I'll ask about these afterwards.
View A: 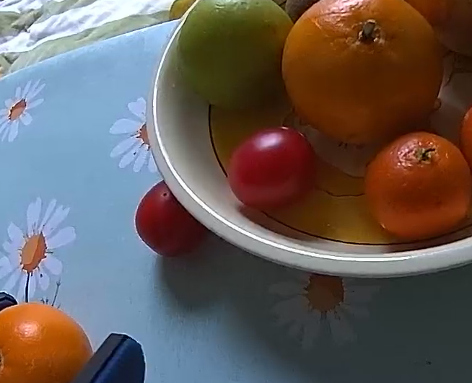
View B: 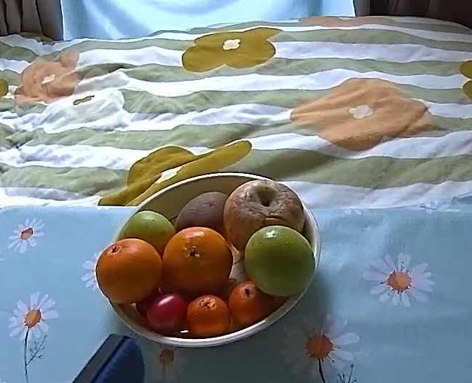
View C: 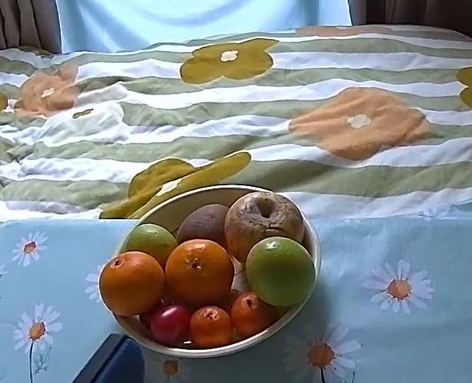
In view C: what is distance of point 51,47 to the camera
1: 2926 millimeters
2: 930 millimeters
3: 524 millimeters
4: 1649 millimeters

4

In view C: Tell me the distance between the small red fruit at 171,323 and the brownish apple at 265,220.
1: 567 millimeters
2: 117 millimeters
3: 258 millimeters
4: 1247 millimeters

2

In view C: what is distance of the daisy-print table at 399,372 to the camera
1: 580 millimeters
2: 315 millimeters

2

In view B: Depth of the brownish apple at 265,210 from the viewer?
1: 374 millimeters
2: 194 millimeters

1

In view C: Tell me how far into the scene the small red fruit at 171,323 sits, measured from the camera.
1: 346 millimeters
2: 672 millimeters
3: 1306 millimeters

1

